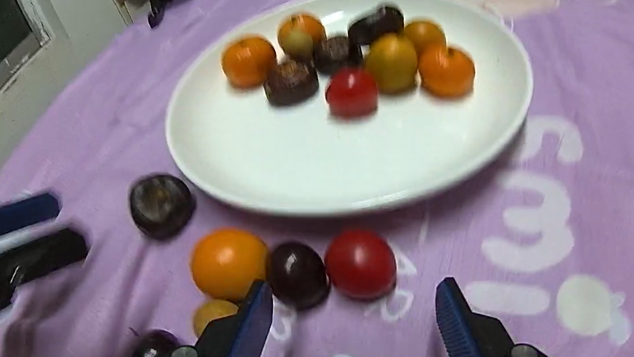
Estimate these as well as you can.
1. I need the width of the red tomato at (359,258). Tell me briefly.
Around 30 mm across.
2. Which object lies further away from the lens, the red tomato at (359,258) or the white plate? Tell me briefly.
The white plate, I'd say.
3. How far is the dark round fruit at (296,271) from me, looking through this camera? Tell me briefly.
151 mm from the camera.
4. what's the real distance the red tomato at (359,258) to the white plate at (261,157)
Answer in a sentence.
The distance is about 108 mm.
